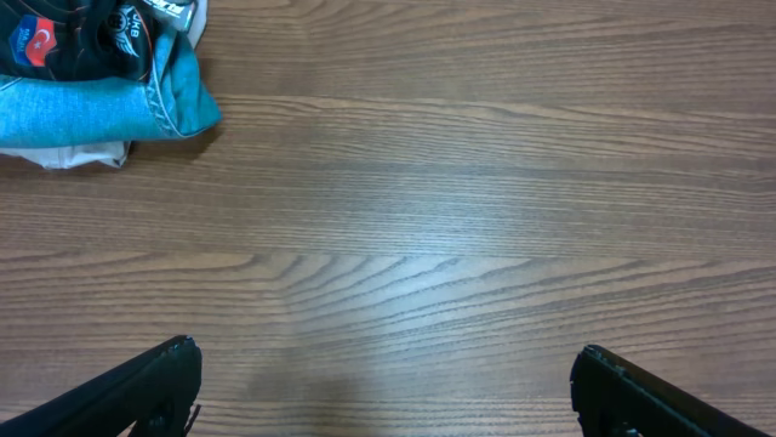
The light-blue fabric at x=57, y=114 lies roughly 34.0 centimeters from the fingertips.
